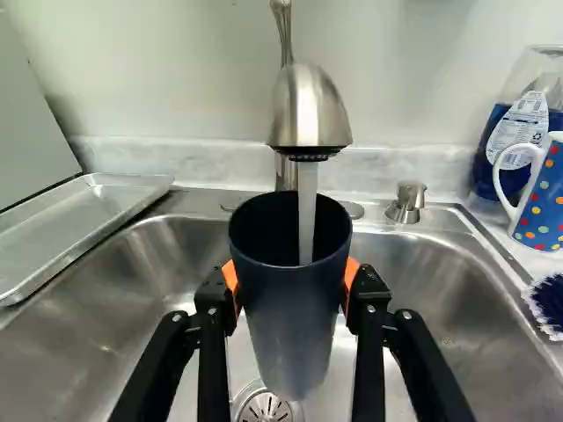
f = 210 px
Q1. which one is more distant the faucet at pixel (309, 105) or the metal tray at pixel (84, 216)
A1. The metal tray

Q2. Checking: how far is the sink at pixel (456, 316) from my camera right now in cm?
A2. Approx. 28.8 centimetres

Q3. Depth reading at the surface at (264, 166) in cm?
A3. Approx. 43.6 centimetres

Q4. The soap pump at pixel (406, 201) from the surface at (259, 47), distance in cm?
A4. Approx. 35.1 centimetres

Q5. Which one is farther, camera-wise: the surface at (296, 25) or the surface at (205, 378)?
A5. The surface at (296, 25)

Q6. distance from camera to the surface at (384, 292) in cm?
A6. Approx. 12.0 centimetres

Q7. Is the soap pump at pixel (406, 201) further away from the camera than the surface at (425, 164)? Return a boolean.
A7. False

